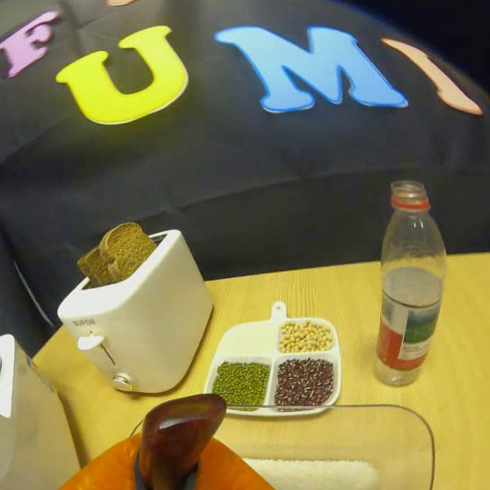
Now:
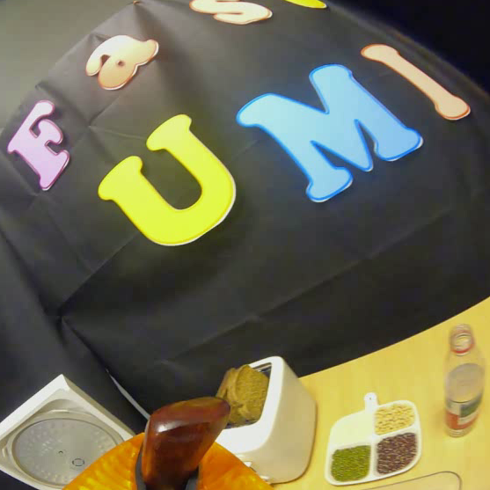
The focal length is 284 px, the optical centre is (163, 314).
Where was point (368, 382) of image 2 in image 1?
[280, 296]
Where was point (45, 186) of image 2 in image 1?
[12, 73]
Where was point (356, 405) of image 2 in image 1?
[261, 314]
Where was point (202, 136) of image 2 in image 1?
[175, 43]
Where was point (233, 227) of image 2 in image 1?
[174, 118]
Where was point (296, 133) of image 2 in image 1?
[269, 56]
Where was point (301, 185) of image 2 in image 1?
[257, 95]
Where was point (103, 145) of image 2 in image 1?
[81, 43]
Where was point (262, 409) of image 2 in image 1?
[135, 270]
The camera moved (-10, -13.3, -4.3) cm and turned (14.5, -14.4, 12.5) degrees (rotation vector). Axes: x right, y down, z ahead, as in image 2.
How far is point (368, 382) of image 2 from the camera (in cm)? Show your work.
Match in image 1: (280, 296)
Lens distortion: too large to triangulate
Depth ≈ 43.3 cm
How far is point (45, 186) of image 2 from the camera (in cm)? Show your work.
Match in image 1: (12, 73)
Lens distortion: too large to triangulate
Depth ≈ 78.1 cm
